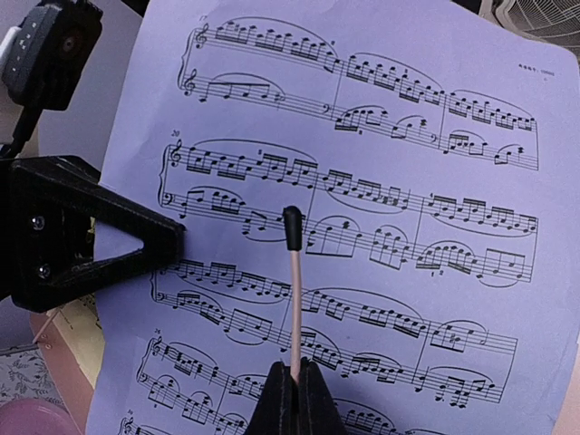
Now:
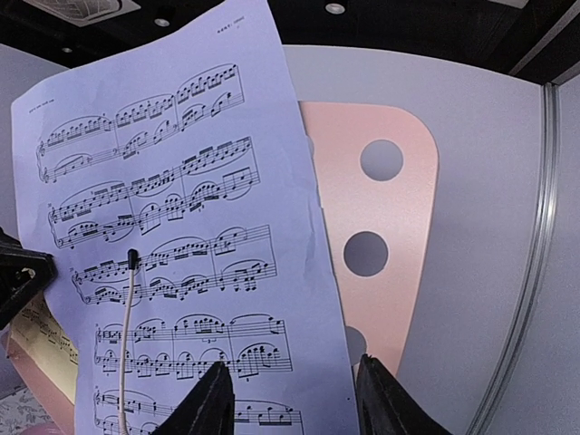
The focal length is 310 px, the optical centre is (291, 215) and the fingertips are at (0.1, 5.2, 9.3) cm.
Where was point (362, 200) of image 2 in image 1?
out of view
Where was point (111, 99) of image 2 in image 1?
[353, 28]
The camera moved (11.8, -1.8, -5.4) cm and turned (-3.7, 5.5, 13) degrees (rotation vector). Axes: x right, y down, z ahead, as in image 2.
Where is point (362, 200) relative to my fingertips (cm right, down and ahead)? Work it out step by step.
In image 1: out of view, so can't triangulate
Depth ≈ 13.1 cm
Right of the camera = (x - centre x) · depth / focal length = (362 - 291) · 13.1 / 310 = 3.0 cm
Down from the camera = (y - centre y) · depth / focal length = (200 - 215) · 13.1 / 310 = -0.6 cm
From the fingertips = (right, down, depth) - fingertips = (3.0, -0.6, 13.1) - (0.1, 5.2, 9.3) = (2.9, -5.8, 3.8) cm
Would the fingertips close on that exact spot? no
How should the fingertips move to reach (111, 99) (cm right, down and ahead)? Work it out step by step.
In image 1: (353, 28)
Lens distortion: too large to triangulate
Depth ≈ 17.0 cm
Right of the camera ≈ -11.8 cm
Down from the camera ≈ -7.7 cm
From the fingertips = (right, down, depth) - fingertips = (-11.8, -7.7, 17.0) - (0.1, 5.2, 9.3) = (-11.9, -12.9, 7.7) cm
Would the fingertips close on that exact spot? no
